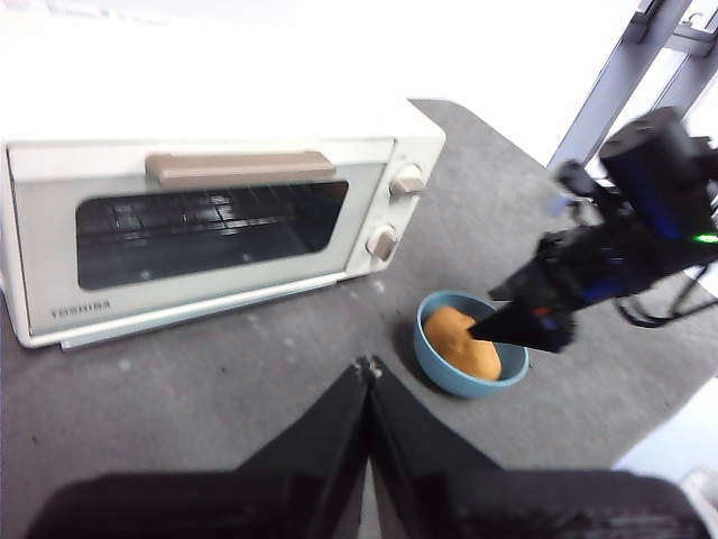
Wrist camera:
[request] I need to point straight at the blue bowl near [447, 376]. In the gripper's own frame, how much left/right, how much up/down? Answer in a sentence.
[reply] The alignment correction needed for the blue bowl near [447, 376] in the gripper's frame is 0.075 m to the right and 0.194 m down.
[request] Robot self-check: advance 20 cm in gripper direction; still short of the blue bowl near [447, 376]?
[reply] yes
